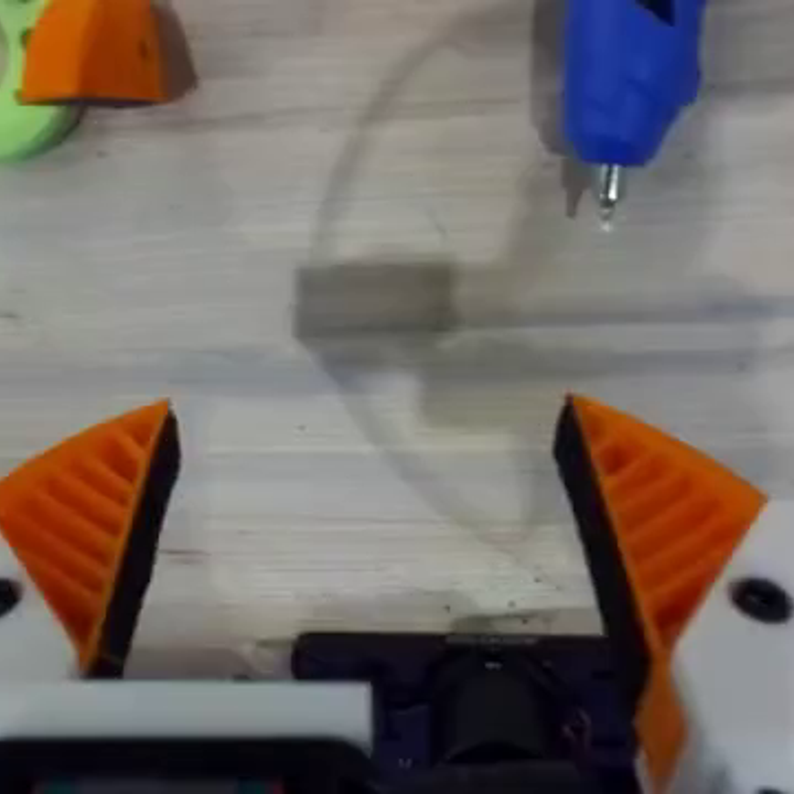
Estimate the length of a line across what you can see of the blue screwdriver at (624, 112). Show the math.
True span ≈ 4.1 cm
Opposite edges: (558, 110), (680, 114)
Span in pixels = sqrt((680 - 558)^2 + (114 - 110)^2) = 122 px
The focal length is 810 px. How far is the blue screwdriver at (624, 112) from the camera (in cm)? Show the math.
Distance = focal length * true span / span in pixels = 810 * 4.1 / 122 = 27.2 cm
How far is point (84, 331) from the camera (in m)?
0.37
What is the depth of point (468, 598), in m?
0.39
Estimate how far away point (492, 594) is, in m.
0.39
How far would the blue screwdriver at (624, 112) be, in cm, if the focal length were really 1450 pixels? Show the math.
Distance = focal length * true span / span in pixels = 1450 * 4.1 / 122 = 48.7 cm
